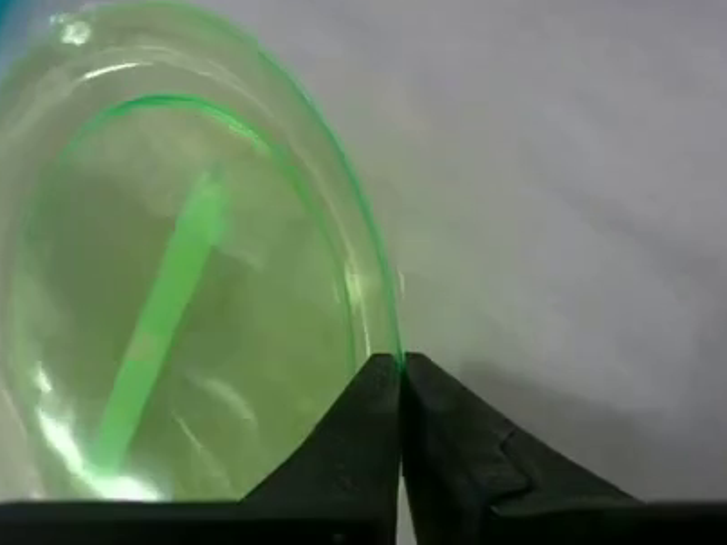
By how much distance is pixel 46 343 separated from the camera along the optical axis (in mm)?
186

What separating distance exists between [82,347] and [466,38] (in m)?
0.141

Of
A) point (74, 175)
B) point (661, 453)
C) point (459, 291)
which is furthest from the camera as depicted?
point (74, 175)

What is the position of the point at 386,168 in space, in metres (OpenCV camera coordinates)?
(0.005, -0.024, 0.138)

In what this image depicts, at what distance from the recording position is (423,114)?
13.5cm

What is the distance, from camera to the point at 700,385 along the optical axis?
0.318ft

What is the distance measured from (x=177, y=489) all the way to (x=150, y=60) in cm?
12.9

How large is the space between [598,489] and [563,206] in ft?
0.216

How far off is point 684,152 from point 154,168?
0.136 metres

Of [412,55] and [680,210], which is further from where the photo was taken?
[412,55]

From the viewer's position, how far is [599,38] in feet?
0.380

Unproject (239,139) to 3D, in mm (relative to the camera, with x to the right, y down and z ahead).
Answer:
(-34, -36, 159)

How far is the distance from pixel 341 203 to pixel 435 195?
0.085ft

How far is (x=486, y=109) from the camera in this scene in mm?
127

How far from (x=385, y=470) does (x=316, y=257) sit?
0.279ft

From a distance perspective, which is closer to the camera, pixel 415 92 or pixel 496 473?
pixel 496 473

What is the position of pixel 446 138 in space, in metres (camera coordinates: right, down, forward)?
(0.018, -0.030, 0.131)

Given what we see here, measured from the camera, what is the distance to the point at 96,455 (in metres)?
0.170

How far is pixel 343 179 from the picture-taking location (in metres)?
0.146

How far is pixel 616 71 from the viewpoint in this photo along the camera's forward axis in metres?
0.113

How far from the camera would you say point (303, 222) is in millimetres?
147

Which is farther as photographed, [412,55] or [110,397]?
[110,397]

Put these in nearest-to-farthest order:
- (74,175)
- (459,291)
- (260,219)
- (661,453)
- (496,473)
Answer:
(496,473)
(661,453)
(459,291)
(260,219)
(74,175)
